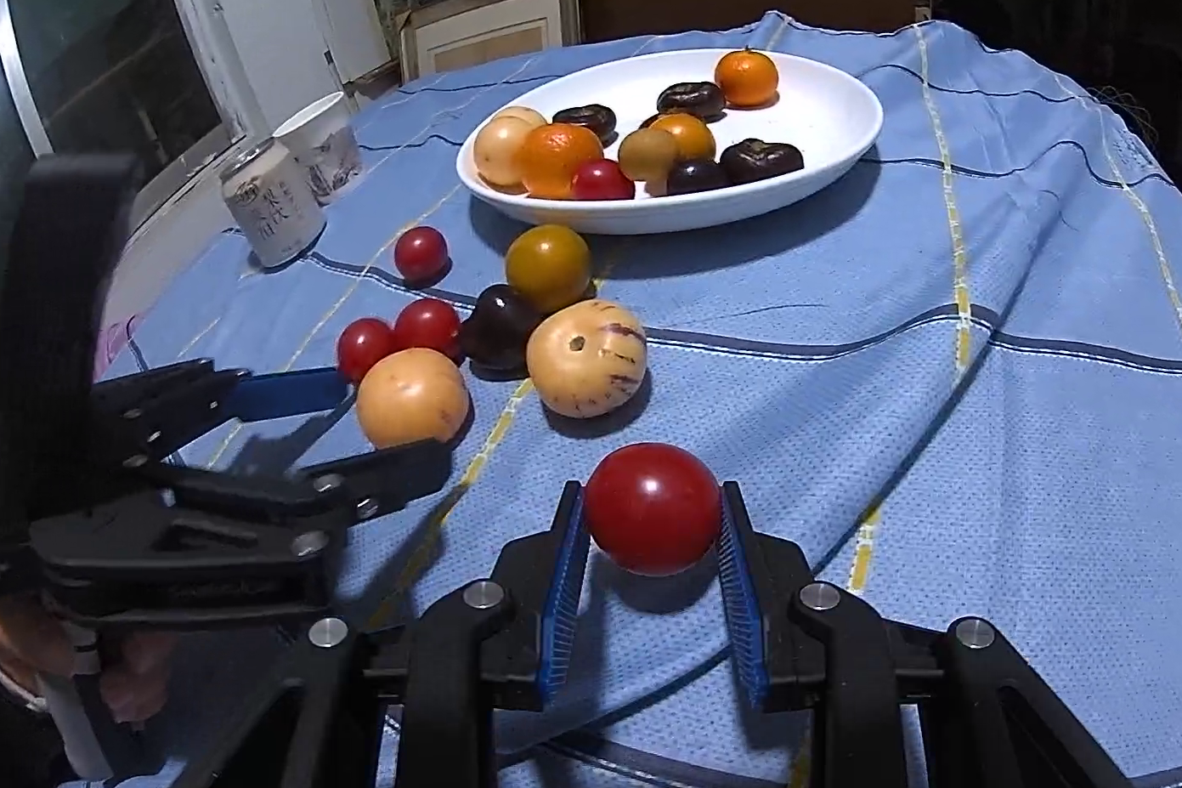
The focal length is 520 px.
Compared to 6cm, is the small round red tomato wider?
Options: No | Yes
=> No
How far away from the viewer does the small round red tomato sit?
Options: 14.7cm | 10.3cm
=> 10.3cm
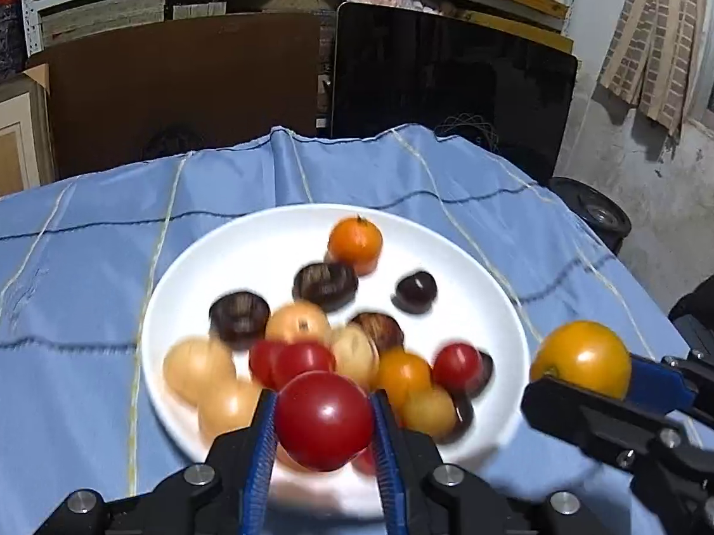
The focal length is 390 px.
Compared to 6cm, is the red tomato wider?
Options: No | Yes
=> No
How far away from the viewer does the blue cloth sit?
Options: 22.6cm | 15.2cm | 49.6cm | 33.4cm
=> 33.4cm
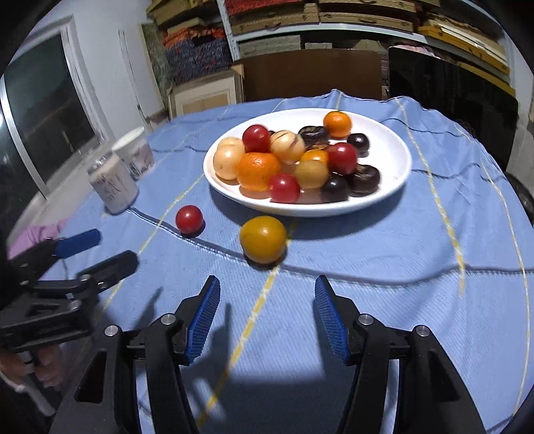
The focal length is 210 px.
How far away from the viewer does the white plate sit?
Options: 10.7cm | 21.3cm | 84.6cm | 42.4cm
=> 21.3cm
